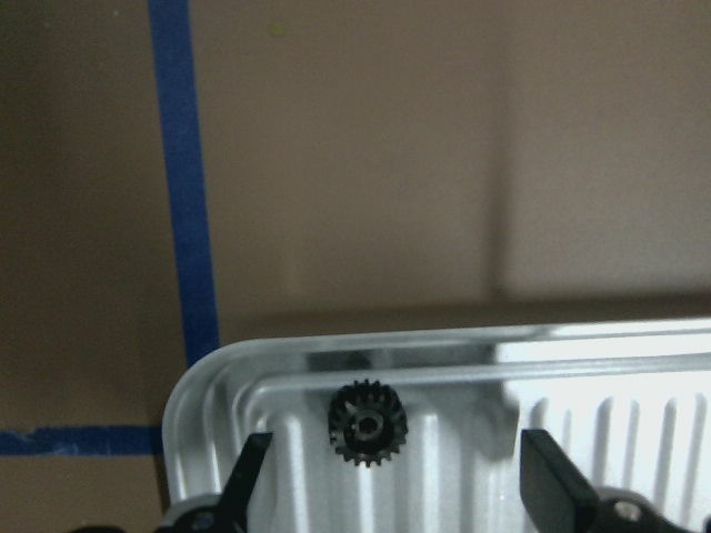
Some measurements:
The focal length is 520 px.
### Measured horizontally, which side edge of the photo is a longer distance from the ribbed silver tray at pixel <618, 391>: right or left?
Left

### Should a centred tool travel towards or away from the right side of the frame to grab the ribbed silver tray at pixel <618, 391>?
Towards

